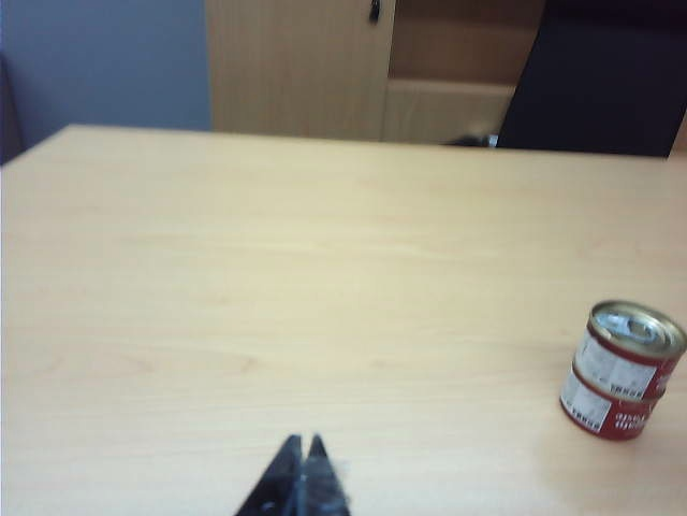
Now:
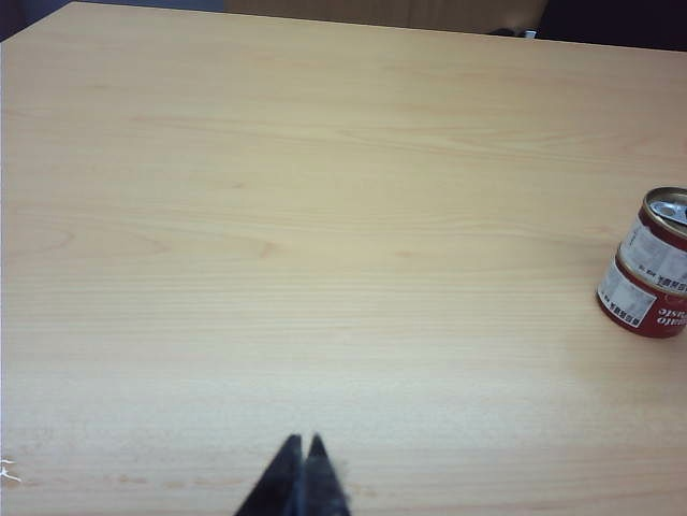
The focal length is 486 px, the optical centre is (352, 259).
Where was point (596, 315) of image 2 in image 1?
[560, 420]
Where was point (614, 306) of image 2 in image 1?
[576, 412]
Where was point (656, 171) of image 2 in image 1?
[610, 273]
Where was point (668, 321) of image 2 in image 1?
[625, 425]
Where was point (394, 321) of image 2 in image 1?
[370, 435]
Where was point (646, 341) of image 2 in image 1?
[608, 444]
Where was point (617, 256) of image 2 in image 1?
[574, 364]
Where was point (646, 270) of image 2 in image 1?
[599, 378]
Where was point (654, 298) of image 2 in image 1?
[609, 404]
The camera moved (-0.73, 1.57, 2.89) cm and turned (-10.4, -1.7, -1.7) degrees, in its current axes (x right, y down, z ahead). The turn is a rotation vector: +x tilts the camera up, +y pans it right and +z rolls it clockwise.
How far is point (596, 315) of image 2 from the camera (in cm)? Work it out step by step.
Match in image 1: (560, 420)
Lens distortion: small
Without the rotation = (560, 420) rotated by (10.4, 1.7, 1.7) degrees = (564, 334)
Parallax in x = 564 − 596 = -32 px
Pixels from centre = 564 − 352 = 212 px
Depth = (focal length × move right − pixels from centre × move ahead) ÷ parallax = (486 × (-0.73) − 212 × 2.89) ÷ (-32) = (-354.78 − 612.68) ÷ (-32) = -967.46 ÷ (-32) = 30.2 cm
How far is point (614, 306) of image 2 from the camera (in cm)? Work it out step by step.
Match in image 1: (576, 412)
Lens distortion: small
Without the rotation = (576, 412) rotated by (10.4, 1.7, 1.7) degrees = (581, 327)
Parallax in x = 581 − 614 = -33 px
Pixels from centre = 581 − 352 = 229 px
Depth = (focal length × move right − pixels from centre × move ahead) ÷ parallax = (486 × (-0.73) − 229 × 2.89) ÷ (-33) = (-354.78 − 661.81) ÷ (-33) = -1016.59 ÷ (-33) = 30.8 cm
